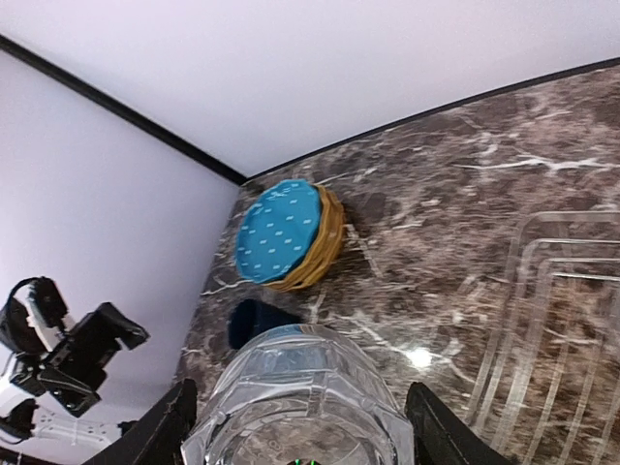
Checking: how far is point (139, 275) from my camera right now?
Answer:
Around 82.1 centimeters.
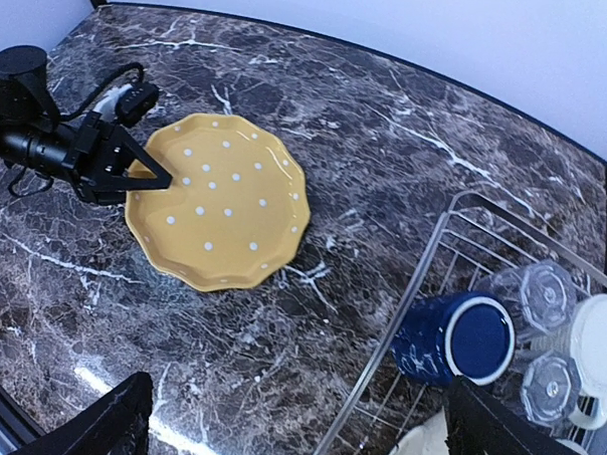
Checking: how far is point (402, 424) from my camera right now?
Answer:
Around 30.7 centimeters.
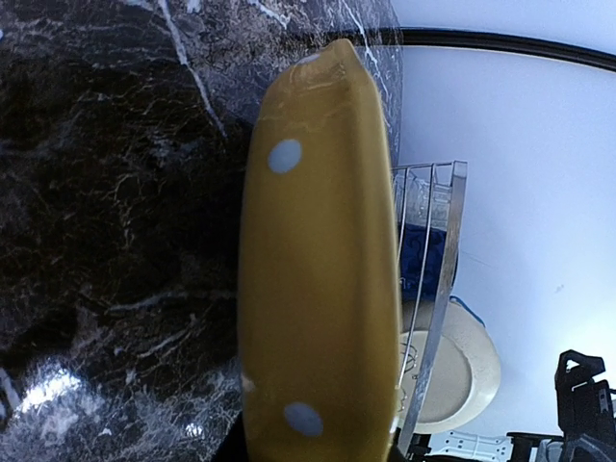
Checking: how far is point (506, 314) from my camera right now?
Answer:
Around 60.4 centimeters.
